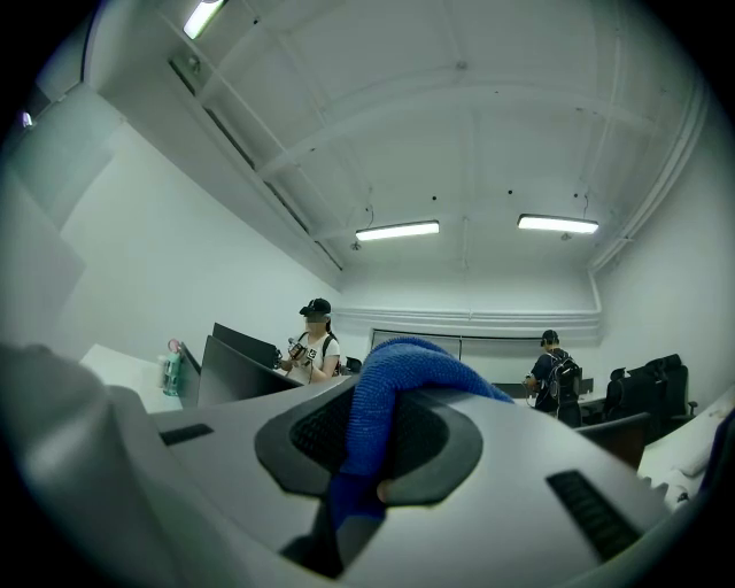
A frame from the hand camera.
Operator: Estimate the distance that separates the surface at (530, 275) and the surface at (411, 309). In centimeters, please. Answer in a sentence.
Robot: The segment joining the surface at (530, 275) and the surface at (411, 309) has a length of 222 cm.
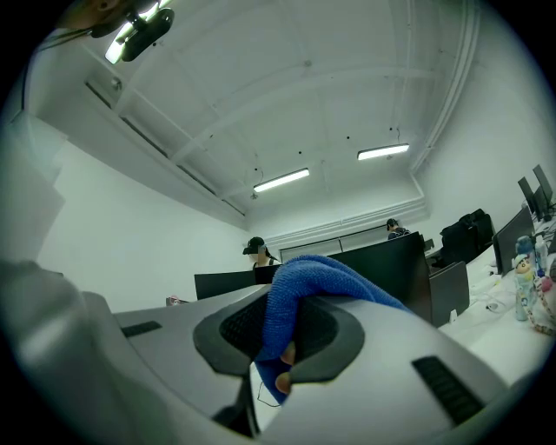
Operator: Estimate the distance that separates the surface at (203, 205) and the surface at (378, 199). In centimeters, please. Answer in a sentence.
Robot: The segment joining the surface at (203, 205) and the surface at (378, 199) has a length of 432 cm.
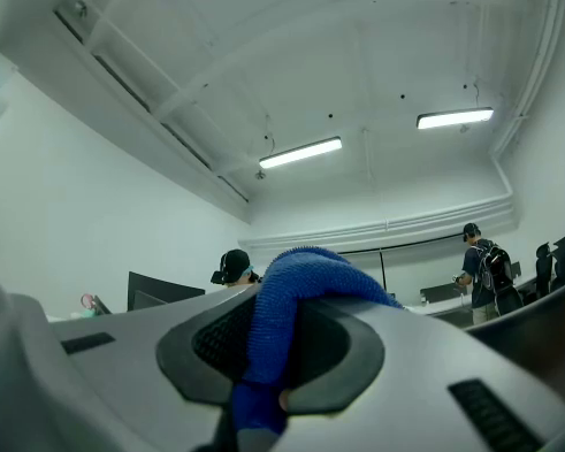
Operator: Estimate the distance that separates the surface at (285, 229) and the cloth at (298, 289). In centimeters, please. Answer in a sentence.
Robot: The segment joining the surface at (285, 229) and the cloth at (298, 289) has a length of 340 cm.
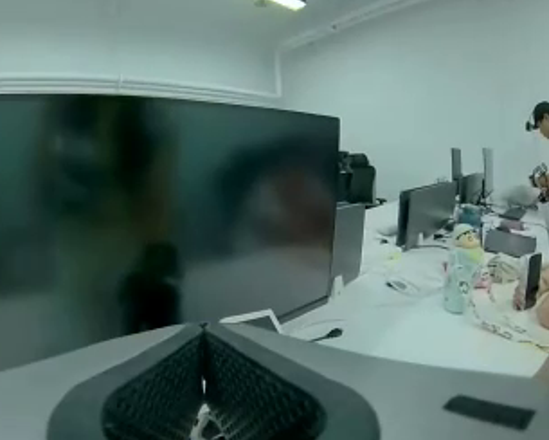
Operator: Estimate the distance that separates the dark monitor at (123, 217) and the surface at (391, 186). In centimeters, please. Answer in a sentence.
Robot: The segment joining the dark monitor at (123, 217) and the surface at (391, 186) has a length of 328 cm.
